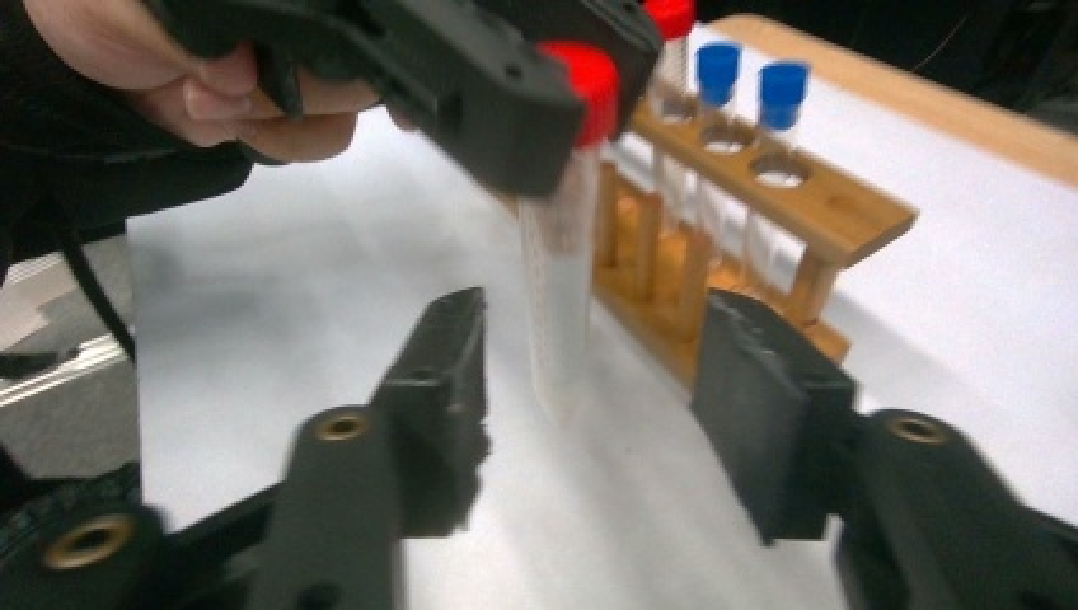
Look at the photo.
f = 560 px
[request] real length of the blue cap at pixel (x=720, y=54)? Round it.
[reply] about 2 cm
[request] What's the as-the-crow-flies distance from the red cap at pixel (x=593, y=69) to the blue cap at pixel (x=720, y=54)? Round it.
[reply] about 13 cm
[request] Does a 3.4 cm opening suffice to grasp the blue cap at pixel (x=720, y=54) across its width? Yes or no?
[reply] yes
